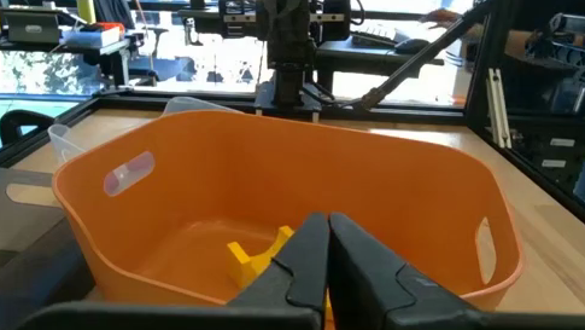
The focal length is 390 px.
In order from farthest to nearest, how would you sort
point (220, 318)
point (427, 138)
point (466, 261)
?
point (427, 138) > point (466, 261) > point (220, 318)

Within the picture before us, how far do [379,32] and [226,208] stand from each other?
3.592 feet

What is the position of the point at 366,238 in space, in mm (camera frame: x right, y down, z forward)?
(16, 16, 85)

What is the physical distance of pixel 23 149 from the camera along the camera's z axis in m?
0.546

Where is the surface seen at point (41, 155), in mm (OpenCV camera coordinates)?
(-359, -14, 549)

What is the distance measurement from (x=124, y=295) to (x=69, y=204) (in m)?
0.063

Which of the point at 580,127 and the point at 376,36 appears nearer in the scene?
the point at 580,127

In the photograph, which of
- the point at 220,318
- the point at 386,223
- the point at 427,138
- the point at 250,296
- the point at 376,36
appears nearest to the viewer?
the point at 220,318

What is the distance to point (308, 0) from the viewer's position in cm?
55.5

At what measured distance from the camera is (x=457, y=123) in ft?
2.591

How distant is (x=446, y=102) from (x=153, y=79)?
2522 mm

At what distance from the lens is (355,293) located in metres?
0.073

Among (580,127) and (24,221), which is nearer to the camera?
(24,221)

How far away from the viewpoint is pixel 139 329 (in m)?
0.035

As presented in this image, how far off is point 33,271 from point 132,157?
0.109 meters

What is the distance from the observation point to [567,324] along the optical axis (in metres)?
0.035

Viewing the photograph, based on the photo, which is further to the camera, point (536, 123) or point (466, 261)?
point (536, 123)

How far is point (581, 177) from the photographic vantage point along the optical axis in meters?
0.826

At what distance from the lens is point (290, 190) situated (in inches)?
15.04

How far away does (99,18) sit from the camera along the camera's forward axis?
97.99 inches

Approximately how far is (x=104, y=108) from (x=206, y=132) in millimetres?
482

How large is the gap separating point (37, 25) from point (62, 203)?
2.082 meters

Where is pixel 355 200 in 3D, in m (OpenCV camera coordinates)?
(0.059, 0.033, 0.370)
